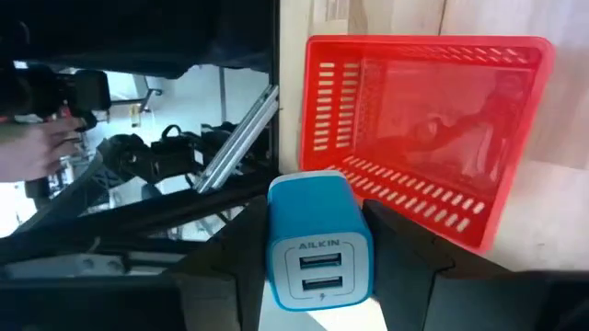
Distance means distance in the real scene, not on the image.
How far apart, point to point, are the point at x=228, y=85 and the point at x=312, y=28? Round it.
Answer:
161cm
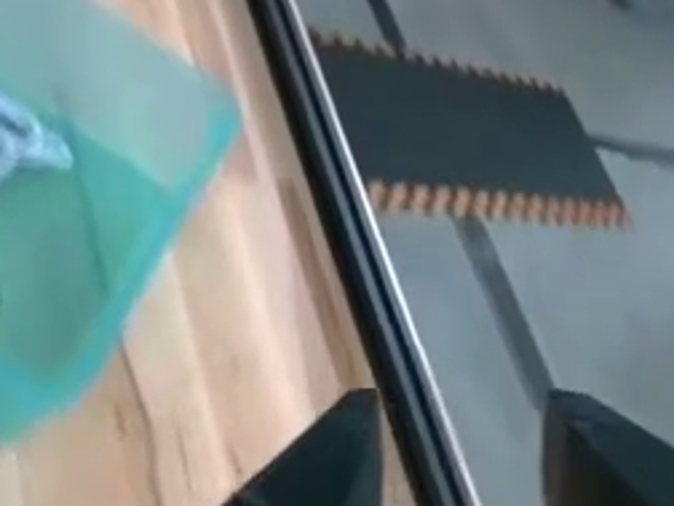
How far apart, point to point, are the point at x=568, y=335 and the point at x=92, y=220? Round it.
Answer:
177cm
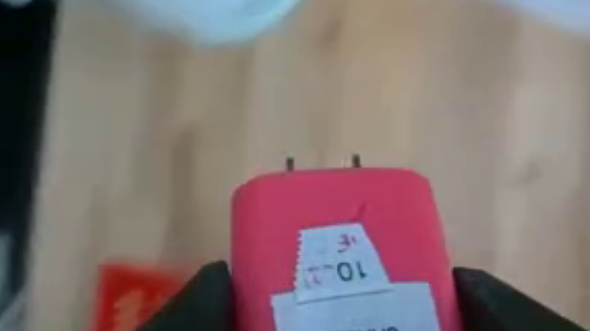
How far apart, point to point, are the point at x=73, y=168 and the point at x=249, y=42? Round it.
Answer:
13cm
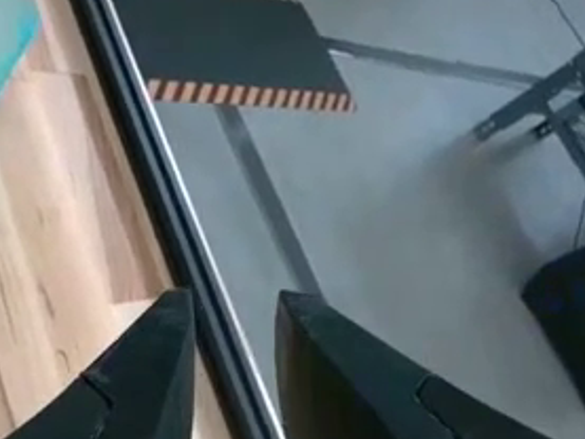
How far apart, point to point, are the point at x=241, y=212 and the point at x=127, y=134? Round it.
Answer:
142cm
